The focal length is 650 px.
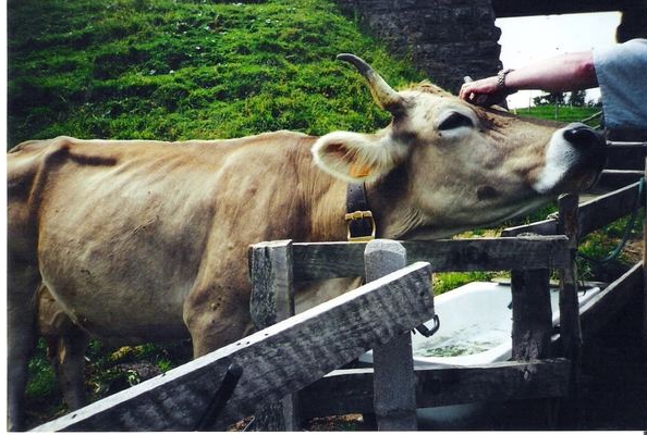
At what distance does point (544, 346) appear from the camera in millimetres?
2189

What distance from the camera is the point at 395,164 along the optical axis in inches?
93.9

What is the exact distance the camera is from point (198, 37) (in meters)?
2.95

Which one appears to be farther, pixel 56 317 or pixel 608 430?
pixel 56 317

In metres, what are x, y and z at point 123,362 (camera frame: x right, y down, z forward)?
(-0.93, 0.67, 3.02)

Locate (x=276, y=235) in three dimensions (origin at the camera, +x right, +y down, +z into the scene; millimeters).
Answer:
(-176, 67, 2430)

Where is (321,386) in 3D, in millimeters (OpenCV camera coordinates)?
(-5, 535, 2062)

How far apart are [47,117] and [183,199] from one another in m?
0.71

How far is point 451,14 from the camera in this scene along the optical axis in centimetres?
301

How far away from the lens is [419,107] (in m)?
2.38

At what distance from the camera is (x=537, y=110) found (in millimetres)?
2493

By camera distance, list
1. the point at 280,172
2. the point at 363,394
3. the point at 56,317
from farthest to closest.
the point at 56,317 → the point at 280,172 → the point at 363,394

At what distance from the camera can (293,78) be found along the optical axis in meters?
3.00

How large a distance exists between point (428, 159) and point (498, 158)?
0.25m

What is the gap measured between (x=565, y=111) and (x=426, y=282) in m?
1.51

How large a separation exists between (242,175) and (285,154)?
19 centimetres

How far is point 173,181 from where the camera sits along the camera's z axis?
106 inches

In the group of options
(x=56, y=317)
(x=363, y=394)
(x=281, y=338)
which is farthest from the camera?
(x=56, y=317)

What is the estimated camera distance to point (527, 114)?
2470 millimetres

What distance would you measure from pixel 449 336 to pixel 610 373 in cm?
89

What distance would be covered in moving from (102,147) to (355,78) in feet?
3.86

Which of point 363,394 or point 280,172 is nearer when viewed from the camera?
point 363,394

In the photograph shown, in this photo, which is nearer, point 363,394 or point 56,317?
point 363,394
